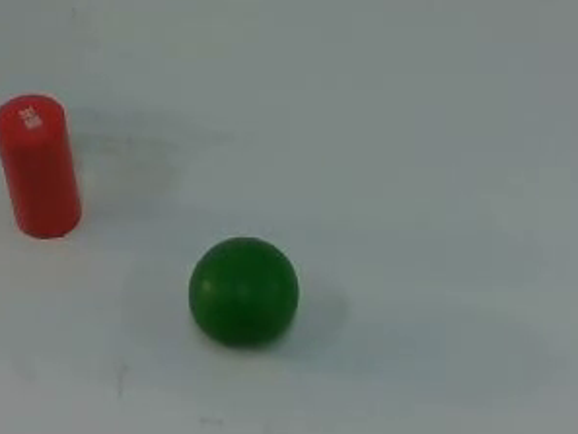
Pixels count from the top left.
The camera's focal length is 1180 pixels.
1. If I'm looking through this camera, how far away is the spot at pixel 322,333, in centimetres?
47.8cm
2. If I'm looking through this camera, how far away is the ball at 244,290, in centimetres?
45.0cm
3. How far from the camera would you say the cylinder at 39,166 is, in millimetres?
476mm
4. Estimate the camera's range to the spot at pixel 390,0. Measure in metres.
0.625m
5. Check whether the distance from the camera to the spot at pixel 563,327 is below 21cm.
no
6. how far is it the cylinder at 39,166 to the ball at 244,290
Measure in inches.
3.9in
